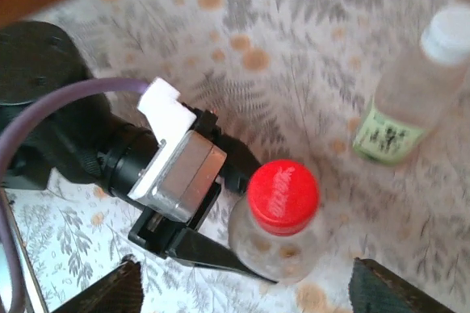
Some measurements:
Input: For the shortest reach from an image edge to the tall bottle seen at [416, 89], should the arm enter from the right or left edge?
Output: Right.
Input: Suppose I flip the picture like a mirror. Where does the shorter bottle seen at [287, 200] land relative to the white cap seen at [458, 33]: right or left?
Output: Right.
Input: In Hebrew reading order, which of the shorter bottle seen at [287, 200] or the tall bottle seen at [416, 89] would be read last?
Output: The shorter bottle.
